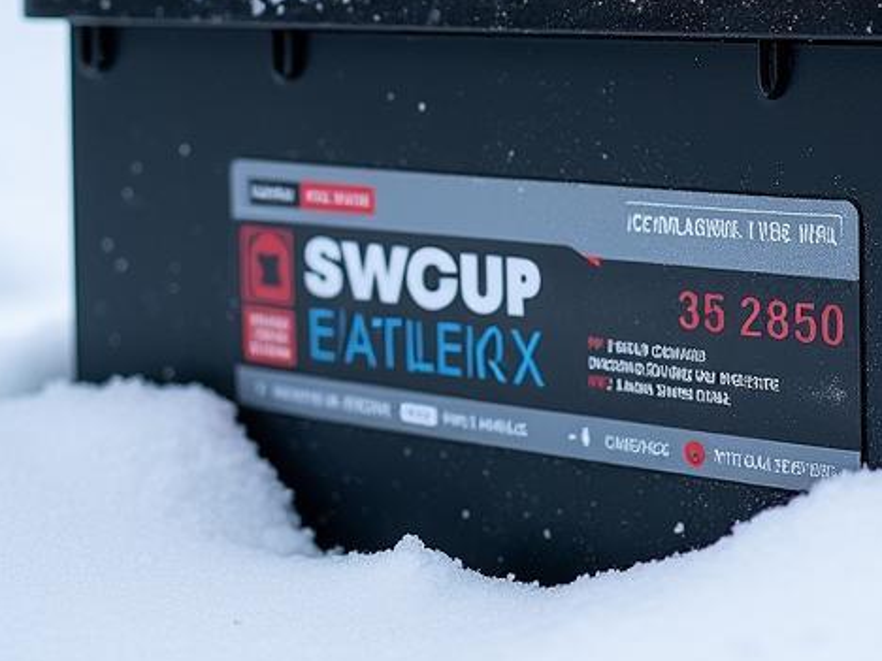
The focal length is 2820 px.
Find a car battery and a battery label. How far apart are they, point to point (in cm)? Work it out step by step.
Car battery: at (849, 209), depth ≈ 62.6 cm
Battery label: at (556, 321), depth ≈ 67.1 cm
Offset across the image ≈ 7.5 cm
Depth offset = 67.1 − 62.6 = 4.5 cm
Total distance = √(offset across the image² + depth offset²) = √(7.5² + 4.5²) = 8.7 cm
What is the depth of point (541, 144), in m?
0.677
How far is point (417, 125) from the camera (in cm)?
70.1
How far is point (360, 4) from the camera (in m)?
0.695
